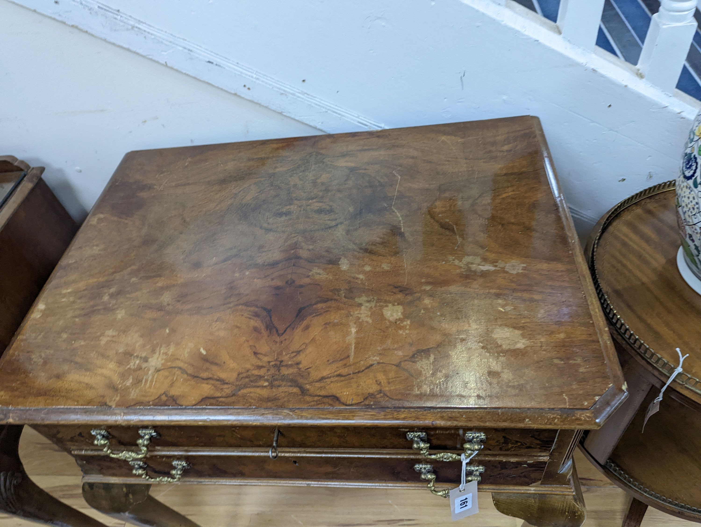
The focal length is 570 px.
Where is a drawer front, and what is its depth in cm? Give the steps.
Pixel: (306, 439)
Edges: (36, 429), (552, 439)
Span in pixels = √((552 − 36)² + (439 − 429)²) = 516 px
Physical span ≈ 63.9 cm
Distance from the camera = focal length × physical span ÷ span in pixels = 570 × 63.9 ÷ 516 = 70.6 cm
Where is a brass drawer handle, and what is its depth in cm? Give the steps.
Pixel: (467, 446)
Edges: (411, 446), (484, 445)
Span in pixels = √((484 − 411)² + (446 − 445)²) = 73 px
Physical span ≈ 8.4 cm
Distance from the camera = focal length × physical span ÷ span in pixels = 570 × 8.4 ÷ 73 = 65.6 cm
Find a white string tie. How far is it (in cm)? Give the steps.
Pixel: (672, 375)
Edges: (657, 402), (687, 353)
Span in pixels = √((687 − 657)² + (402 − 353)²) = 57 px
Physical span ≈ 6.8 cm
Distance from the camera = focal length × physical span ÷ span in pixels = 570 × 6.8 ÷ 57 = 68.0 cm
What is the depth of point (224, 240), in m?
0.82
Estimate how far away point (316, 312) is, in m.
0.71
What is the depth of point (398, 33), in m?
0.89
